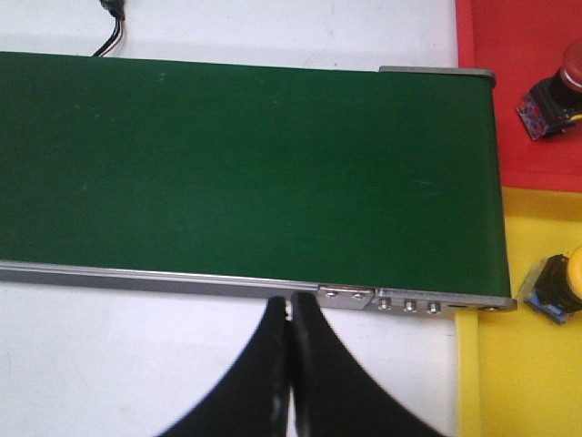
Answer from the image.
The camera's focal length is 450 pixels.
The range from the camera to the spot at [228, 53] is 15.9 inches.
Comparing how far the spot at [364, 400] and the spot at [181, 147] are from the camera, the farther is the spot at [181, 147].
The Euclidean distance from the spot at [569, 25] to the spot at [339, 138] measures 10.8 inches.
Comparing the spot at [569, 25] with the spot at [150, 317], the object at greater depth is the spot at [569, 25].
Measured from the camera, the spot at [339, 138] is 11.6 inches away.
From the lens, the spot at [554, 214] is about 13.3 inches away.
